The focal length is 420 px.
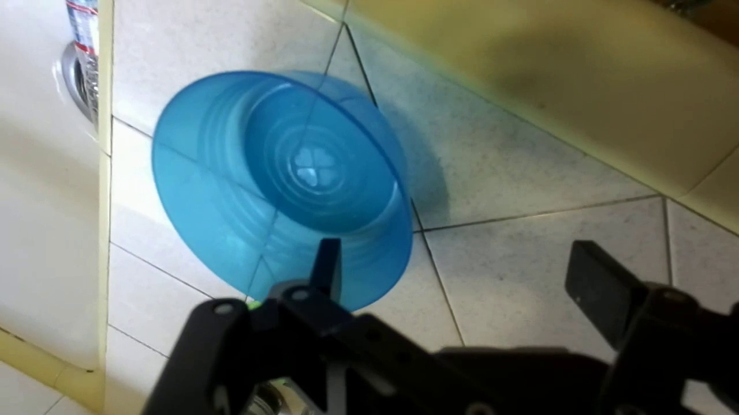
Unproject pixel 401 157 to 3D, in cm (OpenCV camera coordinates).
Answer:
(1.3, -2.3, 18.7)

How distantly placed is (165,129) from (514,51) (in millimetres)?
141

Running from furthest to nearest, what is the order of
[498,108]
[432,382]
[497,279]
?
[497,279] → [498,108] → [432,382]

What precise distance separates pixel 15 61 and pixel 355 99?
1.710 ft

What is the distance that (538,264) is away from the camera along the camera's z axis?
0.701 ft

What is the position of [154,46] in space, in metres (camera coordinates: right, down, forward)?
(-0.108, -0.081, 0.210)

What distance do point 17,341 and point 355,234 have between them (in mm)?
478

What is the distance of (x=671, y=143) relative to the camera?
0.530ft

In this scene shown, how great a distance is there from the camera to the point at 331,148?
21.1 cm

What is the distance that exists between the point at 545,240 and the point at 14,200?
65.3cm

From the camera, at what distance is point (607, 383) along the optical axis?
0.075 m

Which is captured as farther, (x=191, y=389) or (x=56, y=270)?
(x=56, y=270)

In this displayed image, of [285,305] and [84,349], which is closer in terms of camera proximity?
[285,305]

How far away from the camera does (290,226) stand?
24.4 centimetres

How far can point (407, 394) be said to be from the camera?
0.074 m

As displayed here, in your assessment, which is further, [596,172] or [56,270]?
[56,270]

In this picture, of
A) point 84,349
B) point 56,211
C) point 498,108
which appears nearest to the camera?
point 498,108

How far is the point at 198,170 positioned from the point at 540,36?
16.1 centimetres

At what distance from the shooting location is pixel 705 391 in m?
0.226

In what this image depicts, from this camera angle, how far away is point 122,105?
0.776 feet

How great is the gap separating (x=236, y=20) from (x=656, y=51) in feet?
0.552

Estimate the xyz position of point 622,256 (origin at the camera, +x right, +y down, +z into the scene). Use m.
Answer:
(0.117, 0.022, 0.198)

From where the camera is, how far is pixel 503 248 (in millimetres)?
215
